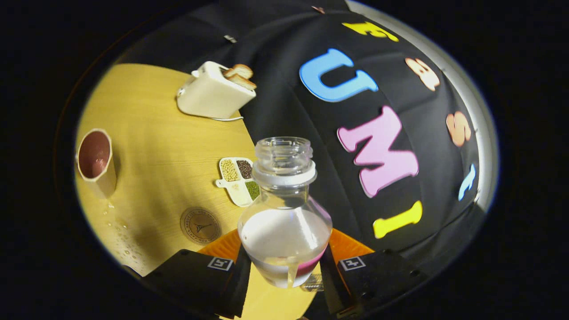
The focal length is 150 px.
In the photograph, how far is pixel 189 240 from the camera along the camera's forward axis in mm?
182

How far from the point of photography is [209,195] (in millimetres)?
285

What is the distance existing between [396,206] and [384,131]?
0.40 m

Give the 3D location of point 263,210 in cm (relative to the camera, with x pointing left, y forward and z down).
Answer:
(1.5, 8.6, 3.1)

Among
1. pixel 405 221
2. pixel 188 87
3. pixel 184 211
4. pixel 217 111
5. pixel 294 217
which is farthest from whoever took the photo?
pixel 405 221

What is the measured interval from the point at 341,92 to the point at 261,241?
0.65 metres

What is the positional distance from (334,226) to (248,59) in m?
1.13

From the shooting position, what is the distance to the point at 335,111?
537mm

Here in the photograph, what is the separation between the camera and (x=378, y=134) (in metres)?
0.50

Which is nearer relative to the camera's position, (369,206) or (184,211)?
(184,211)

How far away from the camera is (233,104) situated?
405 millimetres

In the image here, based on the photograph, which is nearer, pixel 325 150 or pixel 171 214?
pixel 171 214

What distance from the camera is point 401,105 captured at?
1.459 feet

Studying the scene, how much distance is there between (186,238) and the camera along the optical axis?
18.1 cm

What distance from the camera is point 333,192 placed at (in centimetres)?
59.4

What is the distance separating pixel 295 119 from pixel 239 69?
0.34m

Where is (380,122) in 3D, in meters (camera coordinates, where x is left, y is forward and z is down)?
(-0.385, 0.491, -0.205)
